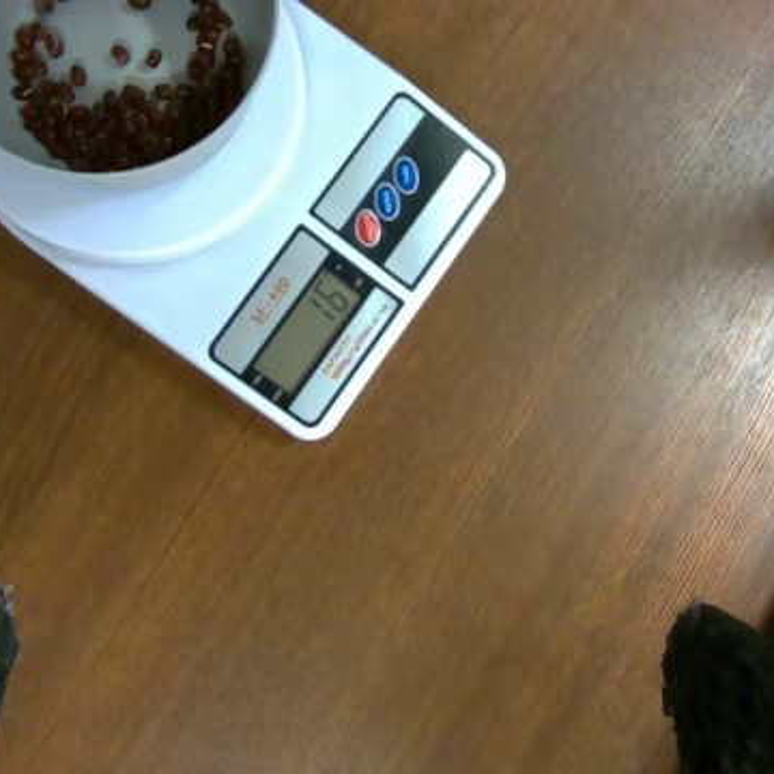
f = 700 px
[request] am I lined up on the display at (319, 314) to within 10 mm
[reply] No.
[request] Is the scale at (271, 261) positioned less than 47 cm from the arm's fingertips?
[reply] Yes.
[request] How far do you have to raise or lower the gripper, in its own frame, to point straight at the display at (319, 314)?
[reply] Down 31 mm.
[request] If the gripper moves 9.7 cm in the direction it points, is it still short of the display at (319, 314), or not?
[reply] Yes.
